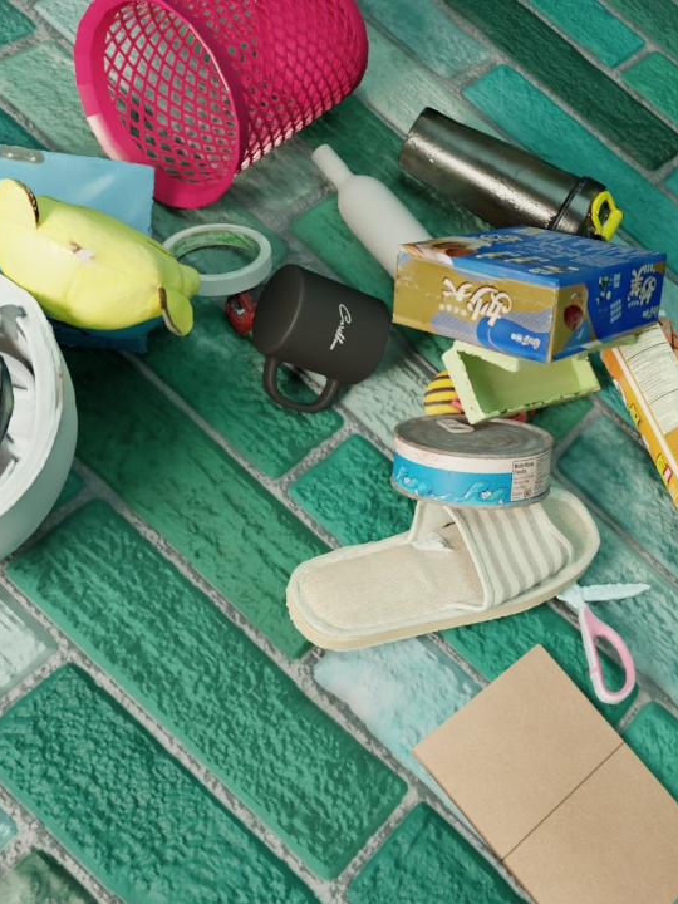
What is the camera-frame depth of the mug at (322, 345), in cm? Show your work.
Edge pixels: (336, 281), (285, 408)
Real size parallel to the image plane ~ 11.4 cm
Size in the image = sqrt((336 - 285)**2 + (408 - 281)**2) = 137 px
Focal length ~ 1150 px
Depth = focal length * real size / size in the image = 1150 * 11.4 / 137 = 95.7 cm
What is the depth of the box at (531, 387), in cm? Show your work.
Edge pixels: (452, 386), (586, 353)
Real size parallel to the image plane ~ 12.0 cm
Size in the image = sqrt((586 - 452)**2 + (386 - 353)**2) = 138 px
Depth = focal length * real size / size in the image = 1150 * 12.0 / 138 = 100.0 cm
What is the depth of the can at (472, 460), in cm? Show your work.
Edge pixels: (392, 455), (550, 468)
Real size parallel to the image plane ~ 12.8 cm
Size in the image = sqrt((550 - 392)**2 + (468 - 455)**2) = 159 px
Depth = focal length * real size / size in the image = 1150 * 12.8 / 159 = 92.6 cm
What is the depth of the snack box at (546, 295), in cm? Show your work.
Edge pixels: (398, 264), (659, 318)
Real size parallel to the image plane ~ 22.9 cm
Size in the image = sqrt((659 - 398)**2 + (318 - 264)**2) = 267 px
Depth = focal length * real size / size in the image = 1150 * 22.9 / 267 = 98.6 cm
